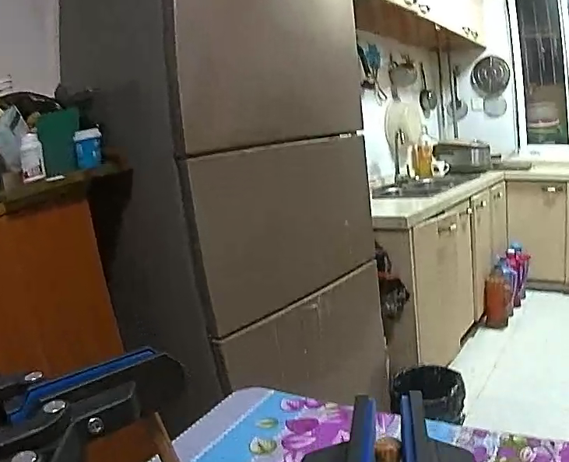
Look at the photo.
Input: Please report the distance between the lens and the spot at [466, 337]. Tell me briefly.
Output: The estimated depth of the spot at [466, 337] from the camera is 2.295 m.
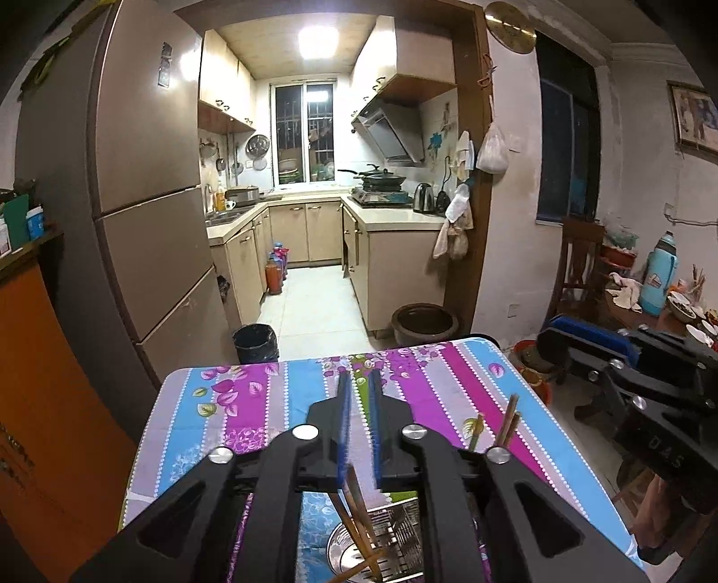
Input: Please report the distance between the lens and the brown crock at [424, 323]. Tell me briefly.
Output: The estimated depth of the brown crock at [424, 323] from the camera is 1.641 m.
